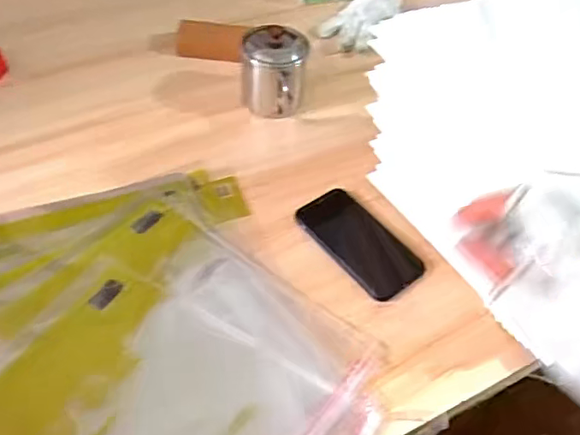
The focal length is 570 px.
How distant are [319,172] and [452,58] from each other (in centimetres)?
22.3

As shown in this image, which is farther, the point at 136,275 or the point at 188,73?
the point at 188,73

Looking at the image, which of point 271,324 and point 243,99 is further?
point 243,99

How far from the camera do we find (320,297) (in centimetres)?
59.7

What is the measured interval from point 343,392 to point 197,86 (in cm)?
46.9

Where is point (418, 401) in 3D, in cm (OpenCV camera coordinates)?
(12.1, 17.2, 53.0)

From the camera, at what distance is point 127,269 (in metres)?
0.59

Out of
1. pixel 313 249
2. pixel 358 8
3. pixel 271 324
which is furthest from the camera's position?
pixel 358 8

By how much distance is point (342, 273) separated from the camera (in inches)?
24.09

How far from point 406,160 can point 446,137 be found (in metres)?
0.05

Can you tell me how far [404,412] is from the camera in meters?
0.52

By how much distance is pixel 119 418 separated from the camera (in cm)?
50.1

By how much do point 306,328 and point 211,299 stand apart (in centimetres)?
10.1

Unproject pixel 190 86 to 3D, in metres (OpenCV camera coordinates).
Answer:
(-0.139, -0.182, 0.791)

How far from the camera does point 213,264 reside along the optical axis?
2.007 ft

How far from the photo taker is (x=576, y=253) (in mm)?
280

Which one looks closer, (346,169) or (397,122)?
(397,122)

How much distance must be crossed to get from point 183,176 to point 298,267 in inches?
7.40

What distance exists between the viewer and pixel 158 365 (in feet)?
1.74

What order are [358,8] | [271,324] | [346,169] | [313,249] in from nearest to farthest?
1. [271,324]
2. [313,249]
3. [346,169]
4. [358,8]

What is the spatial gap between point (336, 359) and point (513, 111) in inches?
12.02

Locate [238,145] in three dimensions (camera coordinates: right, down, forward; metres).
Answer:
(-0.068, -0.094, 0.740)

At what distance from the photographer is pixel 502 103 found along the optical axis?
22.63 inches
